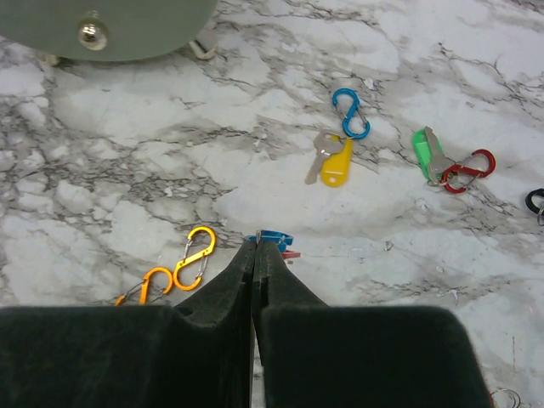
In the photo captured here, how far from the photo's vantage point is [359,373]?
3.0 cm

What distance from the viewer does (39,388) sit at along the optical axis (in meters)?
0.029

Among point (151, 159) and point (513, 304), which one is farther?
point (151, 159)

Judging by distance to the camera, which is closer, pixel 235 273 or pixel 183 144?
pixel 235 273

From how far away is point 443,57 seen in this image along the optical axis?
0.313m

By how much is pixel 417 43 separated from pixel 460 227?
18.2cm

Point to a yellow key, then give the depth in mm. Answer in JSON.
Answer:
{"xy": [337, 161], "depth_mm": 280}

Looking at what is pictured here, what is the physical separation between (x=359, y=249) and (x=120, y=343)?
0.244m

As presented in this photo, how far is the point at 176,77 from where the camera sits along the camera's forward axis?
31.9cm

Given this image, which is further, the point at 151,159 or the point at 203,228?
the point at 151,159

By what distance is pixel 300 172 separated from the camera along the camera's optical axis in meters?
0.283

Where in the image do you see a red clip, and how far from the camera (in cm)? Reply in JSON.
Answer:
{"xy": [469, 168], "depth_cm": 27.0}

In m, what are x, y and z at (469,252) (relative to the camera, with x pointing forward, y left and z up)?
(0.256, -0.151, -0.036)

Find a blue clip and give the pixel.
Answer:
(274,238)

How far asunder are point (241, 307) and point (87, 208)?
0.826 feet

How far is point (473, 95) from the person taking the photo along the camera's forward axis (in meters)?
0.299

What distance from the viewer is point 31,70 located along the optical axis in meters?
0.329

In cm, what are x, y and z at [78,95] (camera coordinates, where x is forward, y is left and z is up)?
(31.8, 18.7, 10.6)

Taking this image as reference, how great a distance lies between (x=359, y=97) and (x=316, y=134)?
0.182 ft

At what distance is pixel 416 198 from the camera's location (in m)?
0.271

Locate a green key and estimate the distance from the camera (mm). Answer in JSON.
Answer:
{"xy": [422, 150], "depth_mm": 281}
